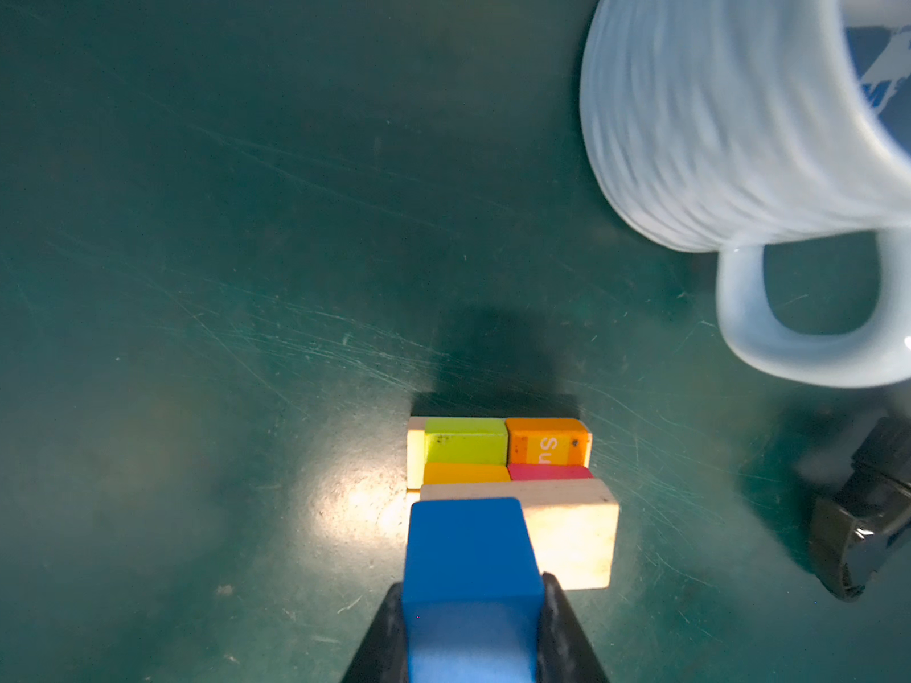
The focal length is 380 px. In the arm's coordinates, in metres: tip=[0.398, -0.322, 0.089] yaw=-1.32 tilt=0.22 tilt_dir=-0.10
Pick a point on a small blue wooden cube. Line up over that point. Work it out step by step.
Small blue wooden cube: pixel (469, 544)
Going straight down, the gripper lands at: (463, 600)
Gap right in the image ~ 0.002 m
Gap up in the image ~ 0.011 m
Image right, in the arm's axes = (cos(yaw), sin(yaw)) = (cos(-1.32), sin(-1.32)) = (0.248, -0.969)
Image up, in the arm's axes = (-sin(yaw), cos(yaw)) = (0.969, 0.248)
Move = gap right * image right + gap up * image up = 0.002 * (0.248, -0.969) + 0.011 * (0.969, 0.248) = (0.011, 0.001) m
Goal = tip + move = (0.398, -0.322) + (0.011, 0.001) = (0.409, -0.321) m
Distance to move = sqrt(0.011**2 + 0.001**2) = 0.011 m
Lined up before moving (within 0.02 m)? 0.011 < 0.02, so yes
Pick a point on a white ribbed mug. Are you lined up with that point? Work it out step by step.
White ribbed mug: pixel (756, 130)
Going straight down, the gripper lands at: (463, 600)
Gap right in the image ~ 0.057 m
Gap up in the image ~ 0.098 m
Image right, in the arm's axes = (cos(yaw), sin(yaw)) = (cos(-1.32), sin(-1.32)) = (0.248, -0.969)
Image up, in the arm's axes = (-sin(yaw), cos(yaw)) = (0.969, 0.248)
Move = gap right * image right + gap up * image up = 0.057 * (0.248, -0.969) + 0.098 * (0.969, 0.248) = (0.109, -0.031) m
Goal = tip + move = (0.398, -0.322) + (0.109, -0.031) = (0.507, -0.353) m
Distance to move = sqrt(0.109**2 + (-0.031)**2) = 0.113 m
Lined up (within 0.02 m)? 0.113 >= 0.02, so no
